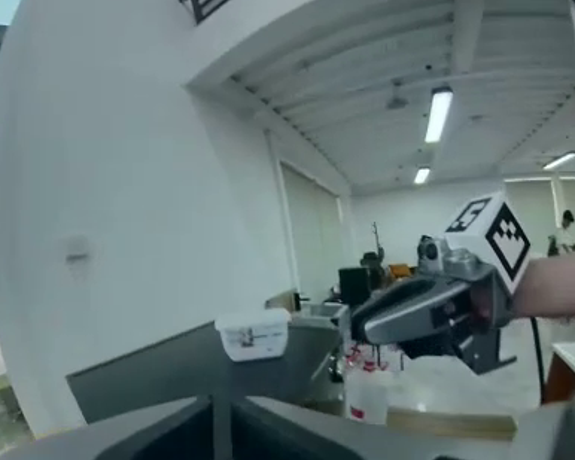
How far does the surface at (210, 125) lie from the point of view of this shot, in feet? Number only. 5.6
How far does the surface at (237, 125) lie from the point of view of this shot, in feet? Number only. 6.8
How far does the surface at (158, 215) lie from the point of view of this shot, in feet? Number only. 3.6
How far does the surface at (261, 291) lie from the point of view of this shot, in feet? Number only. 6.1
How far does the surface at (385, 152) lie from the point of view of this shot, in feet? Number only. 14.2
